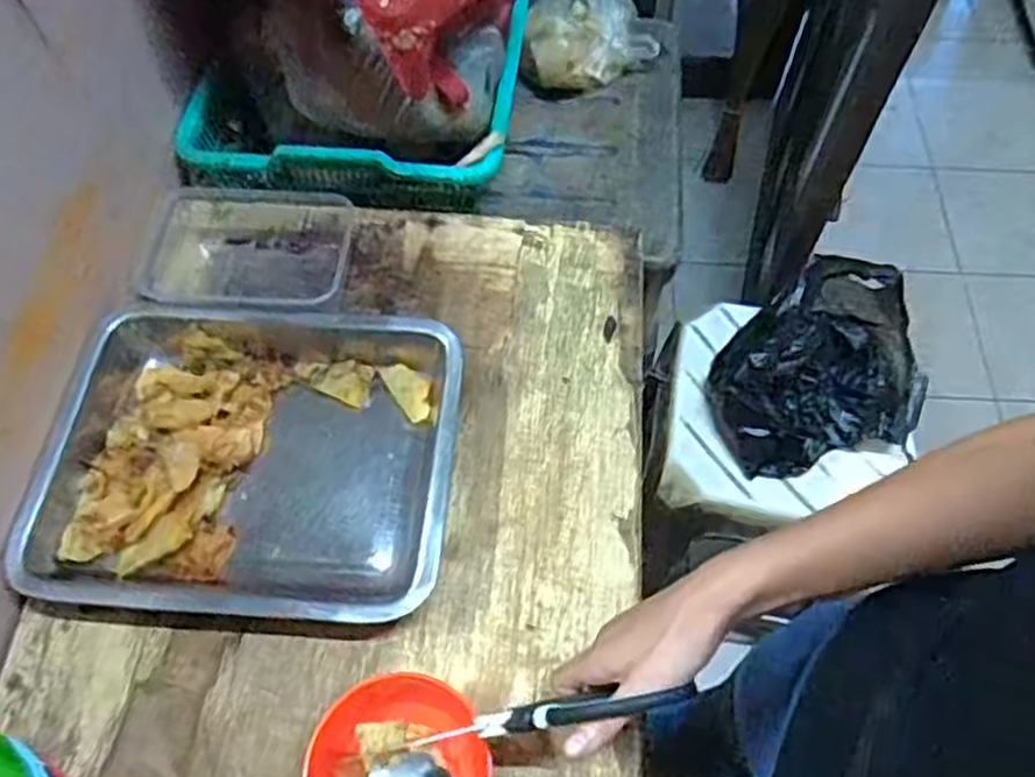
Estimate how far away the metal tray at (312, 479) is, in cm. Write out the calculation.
Opposite edges: (35, 468), (454, 468)
Physical span ≈ 31.4 cm
Span in the image = 454 − 35 = 419 px
Focal length ≈ 810 px
Depth = focal length × physical span ÷ span in the image = 810 × 31.4 ÷ 419 = 60.7 cm
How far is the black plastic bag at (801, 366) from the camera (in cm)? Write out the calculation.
Opposite edges: (811, 256), (811, 468)
Physical span ≈ 24.5 cm
Span in the image = 468 − 256 = 212 px
Depth = focal length × physical span ÷ span in the image = 810 × 24.5 ÷ 212 = 93.6 cm
